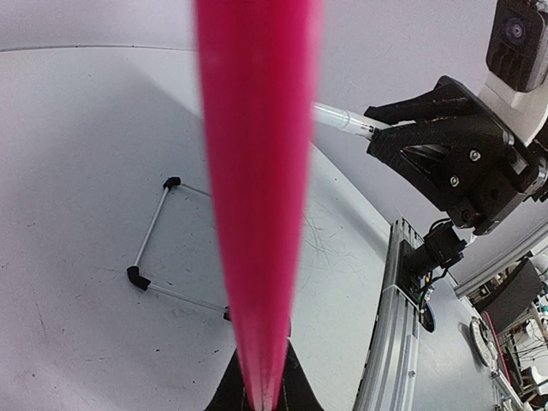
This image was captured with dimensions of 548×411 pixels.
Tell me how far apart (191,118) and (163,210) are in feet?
0.74

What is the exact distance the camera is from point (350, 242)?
527mm

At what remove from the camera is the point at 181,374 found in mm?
214

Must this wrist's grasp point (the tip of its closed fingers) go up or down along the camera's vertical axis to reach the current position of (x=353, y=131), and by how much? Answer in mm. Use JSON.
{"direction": "up", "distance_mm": 83}

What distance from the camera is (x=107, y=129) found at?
34.9 cm

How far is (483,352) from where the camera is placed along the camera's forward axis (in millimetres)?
541

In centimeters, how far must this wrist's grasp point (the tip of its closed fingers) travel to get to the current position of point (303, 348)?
24.4

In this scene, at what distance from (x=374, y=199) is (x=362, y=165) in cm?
9.7

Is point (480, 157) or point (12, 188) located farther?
point (12, 188)

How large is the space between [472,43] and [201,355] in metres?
0.80

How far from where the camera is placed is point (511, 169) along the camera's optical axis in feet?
0.42

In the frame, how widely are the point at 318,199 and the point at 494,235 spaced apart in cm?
53.7

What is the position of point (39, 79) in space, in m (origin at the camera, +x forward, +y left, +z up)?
(0.318, 0.339, 0.180)

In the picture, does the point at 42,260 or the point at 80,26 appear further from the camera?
the point at 80,26

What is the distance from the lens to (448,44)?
0.54 meters

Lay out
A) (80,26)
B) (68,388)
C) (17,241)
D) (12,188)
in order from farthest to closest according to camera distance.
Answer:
(80,26) → (12,188) → (17,241) → (68,388)

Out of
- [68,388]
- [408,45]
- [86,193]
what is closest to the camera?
[68,388]

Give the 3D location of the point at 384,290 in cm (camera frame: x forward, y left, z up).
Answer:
(49.1, -21.6, -16.7)

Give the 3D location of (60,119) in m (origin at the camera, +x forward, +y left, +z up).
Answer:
(0.304, 0.268, 0.105)

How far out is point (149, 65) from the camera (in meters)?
0.52

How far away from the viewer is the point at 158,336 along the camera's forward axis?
227mm

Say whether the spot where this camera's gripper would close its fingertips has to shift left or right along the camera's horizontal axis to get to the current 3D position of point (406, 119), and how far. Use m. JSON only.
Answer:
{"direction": "right", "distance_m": 0.073}

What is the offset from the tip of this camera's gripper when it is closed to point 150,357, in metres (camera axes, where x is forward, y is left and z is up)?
(0.116, 0.099, -0.081)

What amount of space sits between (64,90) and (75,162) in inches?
5.97

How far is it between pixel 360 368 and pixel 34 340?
1.203 ft

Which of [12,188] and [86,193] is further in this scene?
[86,193]

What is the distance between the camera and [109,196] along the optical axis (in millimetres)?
289
